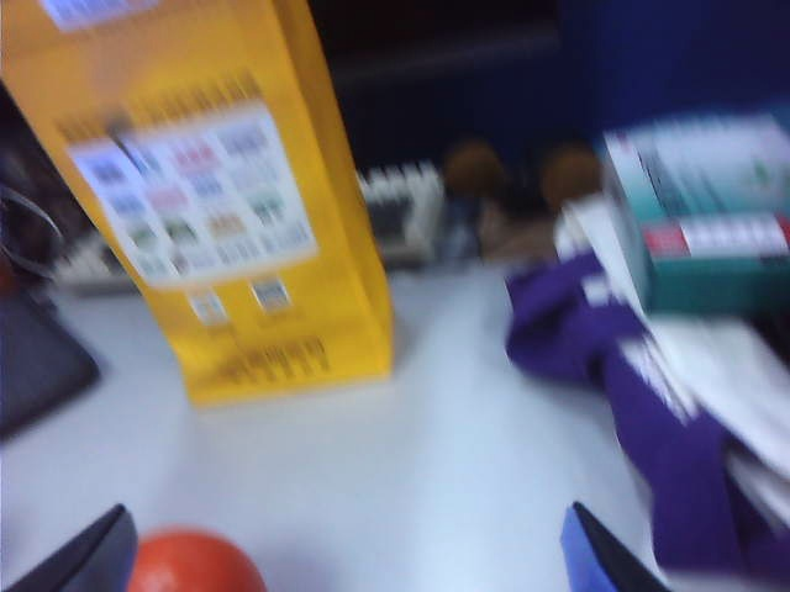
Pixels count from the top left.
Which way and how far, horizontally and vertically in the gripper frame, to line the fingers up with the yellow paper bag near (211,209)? Left: 10.2cm, then down: 4.2cm.
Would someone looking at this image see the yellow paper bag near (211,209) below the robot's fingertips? No.
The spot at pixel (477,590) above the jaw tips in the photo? No.
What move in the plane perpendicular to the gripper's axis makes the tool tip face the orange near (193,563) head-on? Left: 7.2cm, then down: 11.8cm.
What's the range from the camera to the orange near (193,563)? 21.5cm.
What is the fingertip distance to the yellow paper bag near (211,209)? 25.4cm.
